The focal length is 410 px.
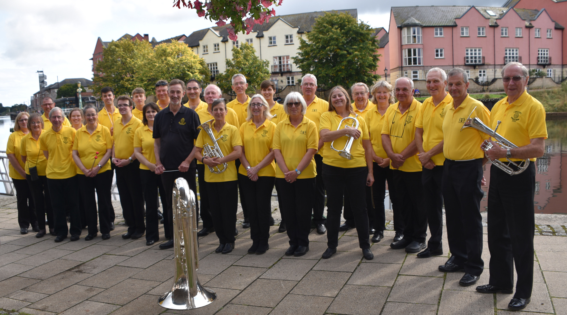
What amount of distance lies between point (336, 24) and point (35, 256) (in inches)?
1642

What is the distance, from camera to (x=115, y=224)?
755 cm

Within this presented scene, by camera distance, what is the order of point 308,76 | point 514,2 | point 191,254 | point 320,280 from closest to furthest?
point 191,254
point 320,280
point 308,76
point 514,2

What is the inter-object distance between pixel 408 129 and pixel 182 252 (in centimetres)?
319

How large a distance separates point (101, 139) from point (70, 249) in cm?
175

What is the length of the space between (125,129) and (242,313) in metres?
3.95

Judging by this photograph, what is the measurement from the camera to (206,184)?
596cm

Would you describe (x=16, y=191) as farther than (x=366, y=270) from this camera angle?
Yes

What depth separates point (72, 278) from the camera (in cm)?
498

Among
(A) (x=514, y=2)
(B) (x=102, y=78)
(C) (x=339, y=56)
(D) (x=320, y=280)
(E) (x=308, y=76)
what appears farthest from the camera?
(A) (x=514, y=2)

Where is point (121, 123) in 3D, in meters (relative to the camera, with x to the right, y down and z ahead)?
(-2.58, -0.54, 6.59)

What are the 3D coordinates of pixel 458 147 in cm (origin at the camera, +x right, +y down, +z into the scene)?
(178, -11, 419)

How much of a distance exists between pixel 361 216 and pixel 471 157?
157 centimetres

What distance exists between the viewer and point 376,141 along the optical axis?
19.3ft

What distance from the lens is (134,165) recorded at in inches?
257

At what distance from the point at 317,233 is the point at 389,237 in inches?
42.8

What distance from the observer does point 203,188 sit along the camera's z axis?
20.7ft

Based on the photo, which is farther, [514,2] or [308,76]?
[514,2]

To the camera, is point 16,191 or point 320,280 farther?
point 16,191

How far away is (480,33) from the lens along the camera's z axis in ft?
190

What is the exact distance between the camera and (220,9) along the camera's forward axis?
3436 millimetres

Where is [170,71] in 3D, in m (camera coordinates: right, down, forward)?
(-13.57, -10.36, 49.59)

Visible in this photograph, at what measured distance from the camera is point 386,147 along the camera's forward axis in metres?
5.47
